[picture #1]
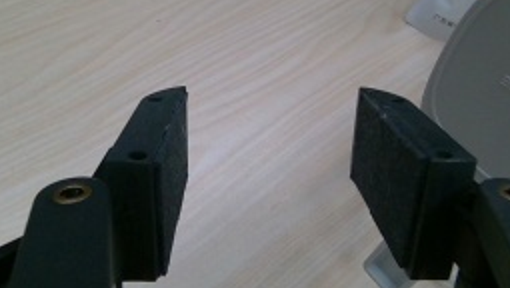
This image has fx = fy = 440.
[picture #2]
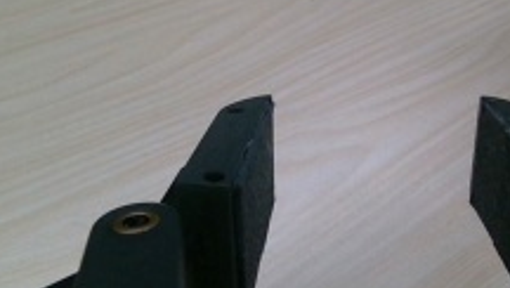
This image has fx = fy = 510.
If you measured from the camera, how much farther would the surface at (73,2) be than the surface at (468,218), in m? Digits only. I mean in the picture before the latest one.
0.272
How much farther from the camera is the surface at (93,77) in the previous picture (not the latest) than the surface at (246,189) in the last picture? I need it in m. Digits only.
0.219
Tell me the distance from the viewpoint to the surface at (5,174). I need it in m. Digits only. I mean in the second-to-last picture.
0.252
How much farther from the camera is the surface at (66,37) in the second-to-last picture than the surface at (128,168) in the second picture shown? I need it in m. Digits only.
0.056
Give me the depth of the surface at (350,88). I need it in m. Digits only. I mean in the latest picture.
0.302
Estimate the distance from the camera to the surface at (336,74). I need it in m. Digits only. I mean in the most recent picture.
0.309
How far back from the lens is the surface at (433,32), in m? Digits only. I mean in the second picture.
0.334
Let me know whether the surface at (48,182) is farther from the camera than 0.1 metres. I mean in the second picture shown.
Yes
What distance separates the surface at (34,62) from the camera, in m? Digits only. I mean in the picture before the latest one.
0.306
